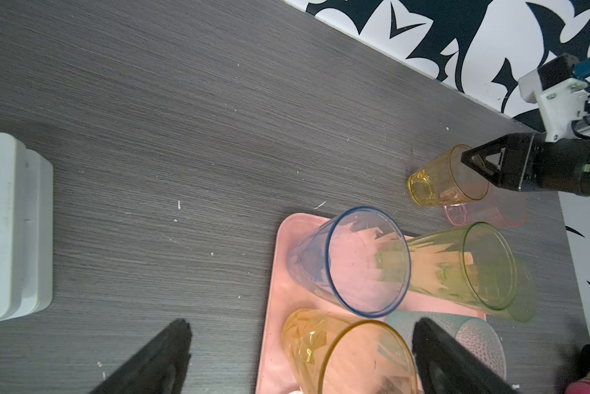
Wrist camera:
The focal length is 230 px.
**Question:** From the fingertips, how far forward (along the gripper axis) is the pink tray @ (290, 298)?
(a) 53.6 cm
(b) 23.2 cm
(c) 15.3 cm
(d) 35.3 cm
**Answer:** (c) 15.3 cm

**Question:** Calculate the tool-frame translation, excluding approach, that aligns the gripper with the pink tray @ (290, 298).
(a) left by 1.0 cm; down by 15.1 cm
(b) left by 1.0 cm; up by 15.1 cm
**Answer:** (a) left by 1.0 cm; down by 15.1 cm

